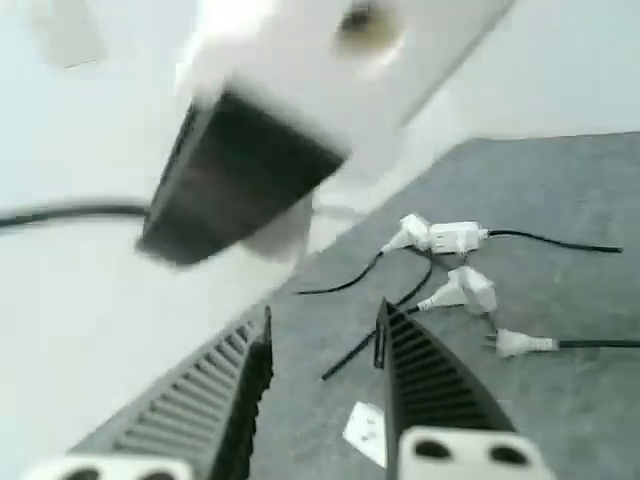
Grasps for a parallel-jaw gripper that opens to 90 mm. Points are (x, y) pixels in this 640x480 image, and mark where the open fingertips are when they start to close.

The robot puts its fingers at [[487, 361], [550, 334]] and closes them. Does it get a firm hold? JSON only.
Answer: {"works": false, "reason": "slips"}

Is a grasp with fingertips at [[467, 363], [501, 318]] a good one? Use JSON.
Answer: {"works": false, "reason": "misses"}

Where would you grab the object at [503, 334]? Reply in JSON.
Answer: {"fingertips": [[506, 372], [530, 325]]}

